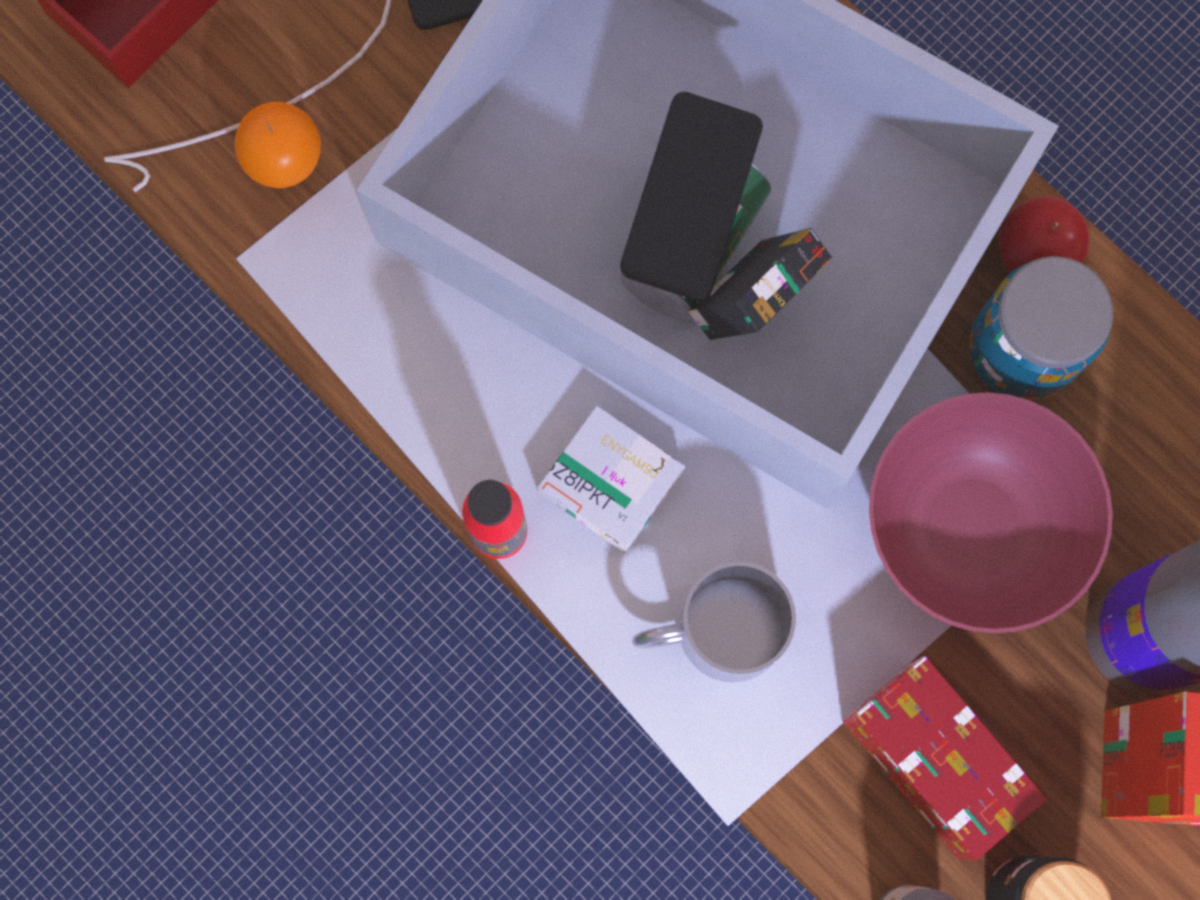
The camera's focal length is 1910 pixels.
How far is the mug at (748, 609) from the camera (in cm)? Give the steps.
Physical span ≈ 8.6 cm
Opposite edges: (690, 661), (781, 581)
Apparent span = √((781 - 690)² + (661 - 581)²) = 121 px
Distance from the camera = focal length · physical span / apparent span = 1910 · 8.6 / 121 = 135.8 cm
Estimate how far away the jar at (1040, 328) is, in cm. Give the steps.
Physical span ≈ 8.4 cm
Opposite edges: (999, 287), (1082, 369)
Apparent span = √((1082 - 999)² + (369 - 287)²) = 117 px
Distance from the camera = focal length · physical span / apparent span = 1910 · 8.4 / 117 = 137.1 cm
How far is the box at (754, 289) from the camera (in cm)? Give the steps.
Physical span ≈ 10.8 cm
Opposite edges: (708, 336), (813, 231)
Apparent span = √((813 - 708)² + (336 - 231)²) = 148 px
Distance from the camera = focal length · physical span / apparent span = 1910 · 10.8 / 148 = 139.4 cm
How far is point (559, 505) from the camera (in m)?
1.412
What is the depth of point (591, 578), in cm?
141.3
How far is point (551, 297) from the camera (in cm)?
133.0
